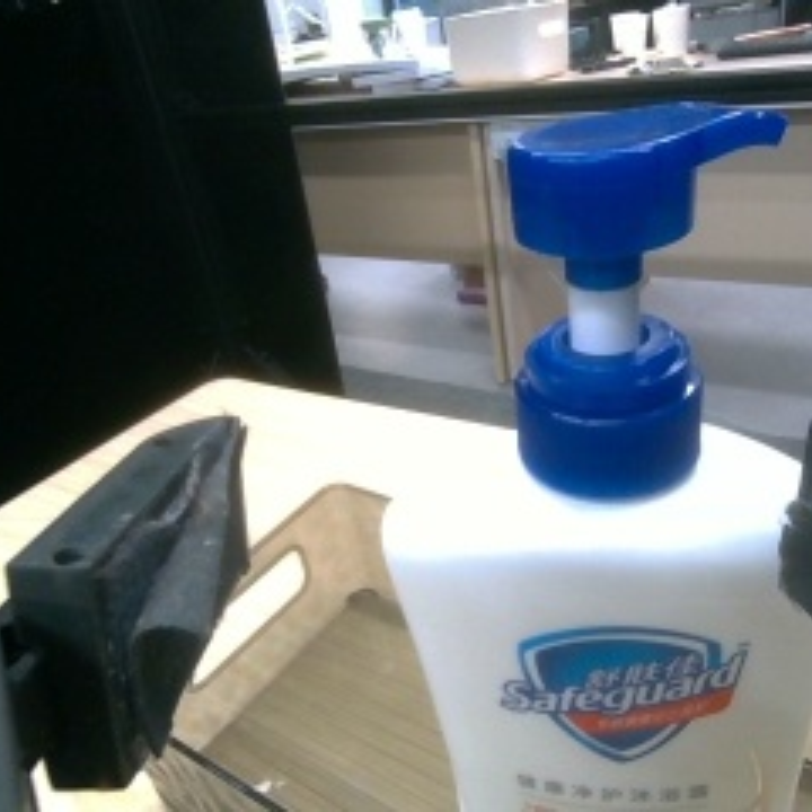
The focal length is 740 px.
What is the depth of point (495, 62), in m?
1.560
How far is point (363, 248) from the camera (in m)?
1.939
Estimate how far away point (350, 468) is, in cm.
54.8
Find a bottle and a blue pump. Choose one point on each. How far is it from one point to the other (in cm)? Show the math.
Bottle: pixel (620, 651), depth ≈ 14.7 cm
Blue pump: pixel (600, 167), depth ≈ 11.2 cm
Offset across the image ≈ 8.6 cm
Depth offset = 14.7 − 11.2 = 3.5 cm
Total distance = √(offset across the image² + depth offset²) = √(8.6² + 3.5²) = 9.3 cm
